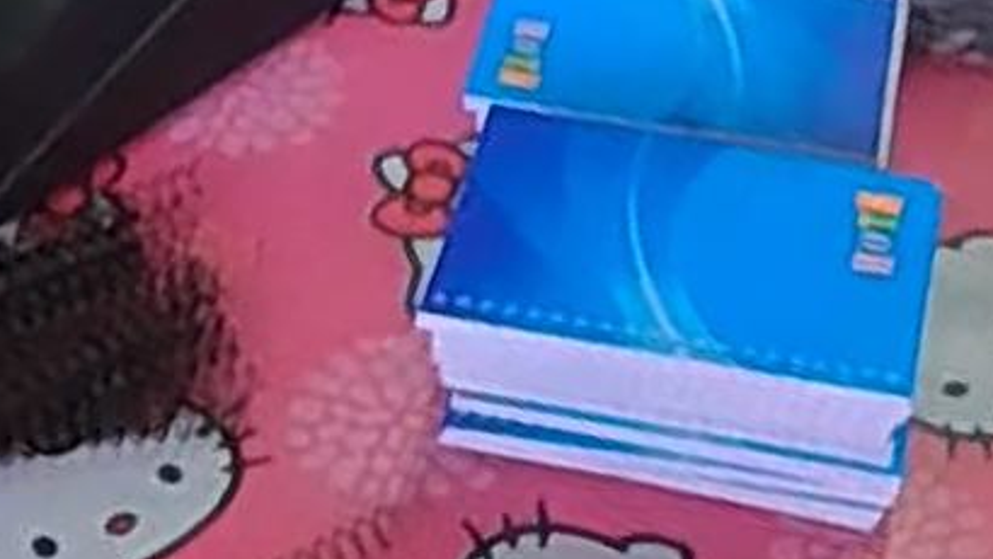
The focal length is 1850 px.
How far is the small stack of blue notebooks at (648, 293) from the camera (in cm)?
53.6
